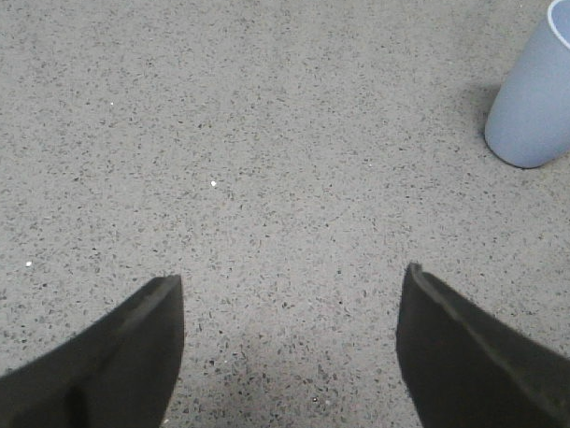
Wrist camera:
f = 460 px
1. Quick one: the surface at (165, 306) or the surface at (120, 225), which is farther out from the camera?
the surface at (120, 225)
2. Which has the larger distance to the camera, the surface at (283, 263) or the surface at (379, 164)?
the surface at (379, 164)
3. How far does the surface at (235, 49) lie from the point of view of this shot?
37.4 centimeters
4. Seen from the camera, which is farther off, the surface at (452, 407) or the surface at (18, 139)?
the surface at (18, 139)
